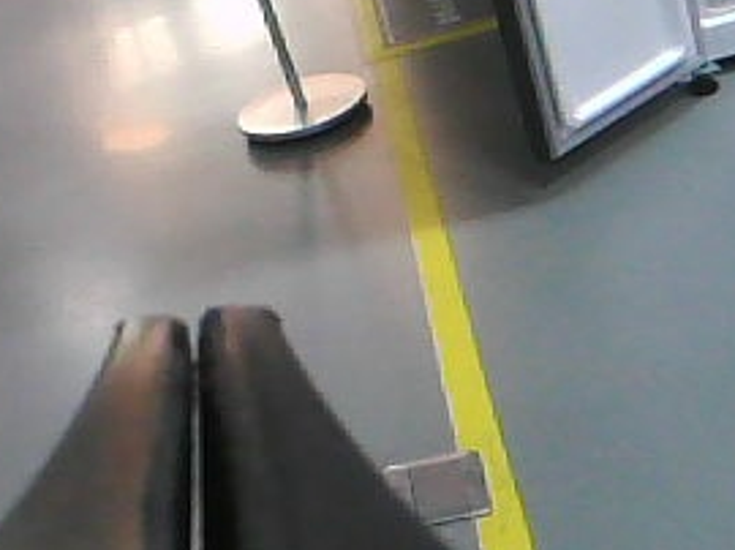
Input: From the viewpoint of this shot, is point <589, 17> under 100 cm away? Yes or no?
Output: no
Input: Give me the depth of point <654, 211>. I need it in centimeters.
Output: Close to 204.5 cm.
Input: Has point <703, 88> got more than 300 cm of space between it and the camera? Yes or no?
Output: no
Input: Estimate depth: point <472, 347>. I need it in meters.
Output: Close to 1.857 m.
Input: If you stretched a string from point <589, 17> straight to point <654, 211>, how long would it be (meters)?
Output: 0.320 m
